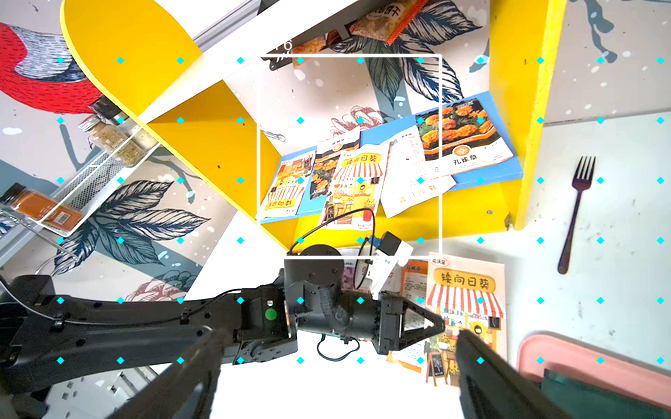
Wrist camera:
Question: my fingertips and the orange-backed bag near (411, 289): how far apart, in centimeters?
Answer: 37.7

